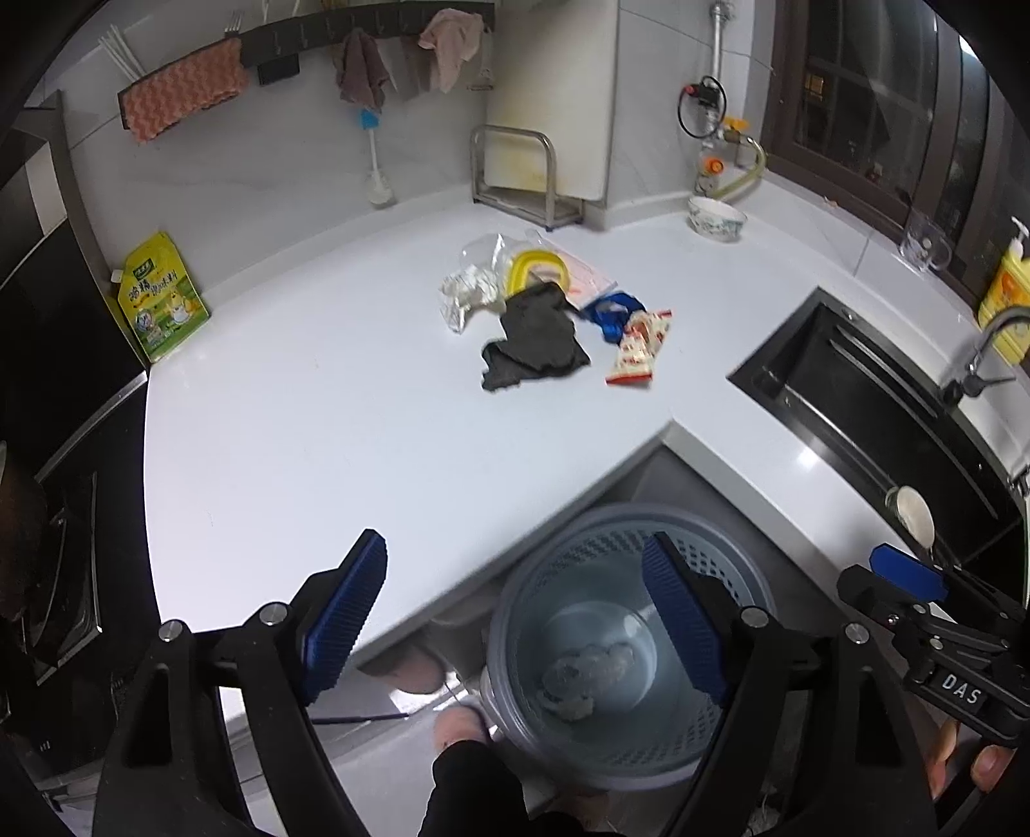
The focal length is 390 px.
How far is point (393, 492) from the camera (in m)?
0.286
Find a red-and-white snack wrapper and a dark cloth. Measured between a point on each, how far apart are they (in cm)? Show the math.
Red-and-white snack wrapper: pixel (645, 332), depth ≈ 36.0 cm
Dark cloth: pixel (541, 347), depth ≈ 34.9 cm
Difference across the image ≈ 10.4 cm
Depth difference = 36.0 - 34.9 = 1.1 cm
Total distance = √(difference across the image² + depth difference²) = √(10.4² + 1.1²) = 10.5 cm
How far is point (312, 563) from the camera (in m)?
0.248
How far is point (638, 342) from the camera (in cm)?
34.7
